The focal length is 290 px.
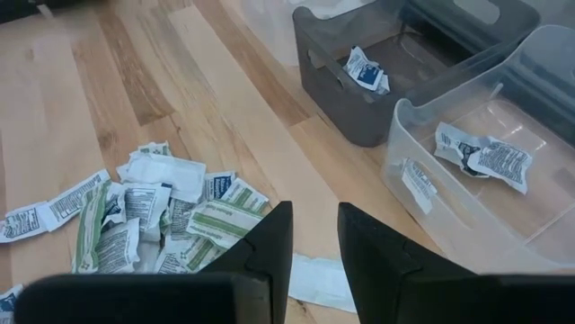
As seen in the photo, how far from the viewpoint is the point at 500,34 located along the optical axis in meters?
0.292

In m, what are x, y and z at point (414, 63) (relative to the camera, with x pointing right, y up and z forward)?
(0.148, 0.116, 0.340)

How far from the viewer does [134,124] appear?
0.307 m

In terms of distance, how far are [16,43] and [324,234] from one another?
1.532 ft

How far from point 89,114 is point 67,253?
15.3 cm

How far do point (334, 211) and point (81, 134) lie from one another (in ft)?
0.886

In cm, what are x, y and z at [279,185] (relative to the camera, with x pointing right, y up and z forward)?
(-0.7, -2.1, 26.5)

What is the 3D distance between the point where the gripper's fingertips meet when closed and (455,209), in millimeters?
131

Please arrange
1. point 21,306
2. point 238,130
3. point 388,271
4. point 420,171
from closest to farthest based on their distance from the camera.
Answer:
point 21,306
point 388,271
point 420,171
point 238,130

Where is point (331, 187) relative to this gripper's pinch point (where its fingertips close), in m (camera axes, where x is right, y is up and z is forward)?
(0.028, -0.004, 0.154)

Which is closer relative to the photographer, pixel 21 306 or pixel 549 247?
pixel 21 306

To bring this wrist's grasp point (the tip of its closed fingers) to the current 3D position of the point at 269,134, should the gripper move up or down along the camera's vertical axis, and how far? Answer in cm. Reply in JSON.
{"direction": "up", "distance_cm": 4.7}

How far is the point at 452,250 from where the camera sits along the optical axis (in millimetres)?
227

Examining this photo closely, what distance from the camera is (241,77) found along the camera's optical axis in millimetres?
339

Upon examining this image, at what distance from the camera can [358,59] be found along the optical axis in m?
0.328

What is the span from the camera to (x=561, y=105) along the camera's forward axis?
269mm

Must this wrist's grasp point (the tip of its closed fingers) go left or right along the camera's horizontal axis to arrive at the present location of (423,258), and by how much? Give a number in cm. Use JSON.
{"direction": "right", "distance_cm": 2.0}

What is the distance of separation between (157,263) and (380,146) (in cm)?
22.0

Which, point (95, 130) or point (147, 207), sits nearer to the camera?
point (147, 207)

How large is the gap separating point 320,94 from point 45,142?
0.286m

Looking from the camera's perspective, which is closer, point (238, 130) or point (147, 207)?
point (147, 207)

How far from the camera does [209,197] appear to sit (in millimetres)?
256

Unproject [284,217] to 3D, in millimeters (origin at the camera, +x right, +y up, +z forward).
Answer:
(-1, -17, 90)

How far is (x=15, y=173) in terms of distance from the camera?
0.279 metres

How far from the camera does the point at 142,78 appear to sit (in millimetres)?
343

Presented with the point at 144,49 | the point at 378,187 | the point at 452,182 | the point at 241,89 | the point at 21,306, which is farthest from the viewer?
the point at 144,49

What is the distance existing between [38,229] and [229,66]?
0.246m
